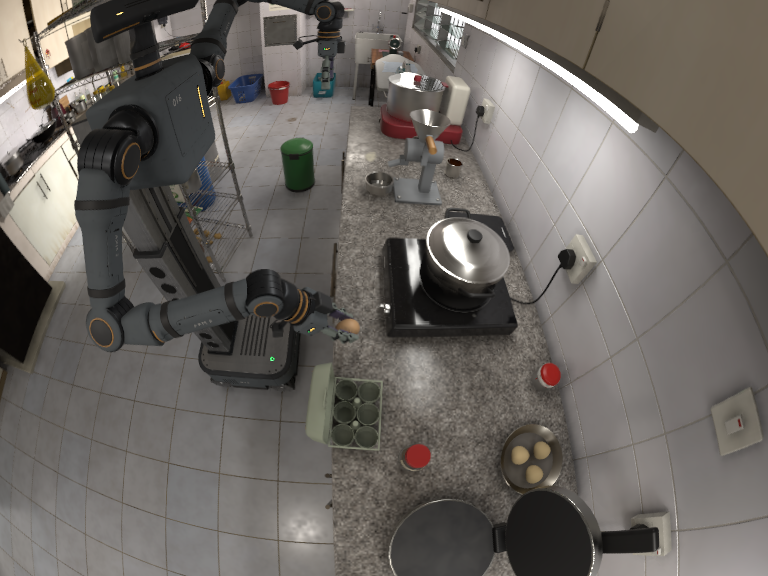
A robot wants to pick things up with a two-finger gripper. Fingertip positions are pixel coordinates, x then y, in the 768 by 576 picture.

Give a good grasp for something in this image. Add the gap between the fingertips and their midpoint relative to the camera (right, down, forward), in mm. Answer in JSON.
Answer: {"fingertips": [[409, 441], [420, 471]], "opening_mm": 66, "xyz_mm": [62, 334, 552]}

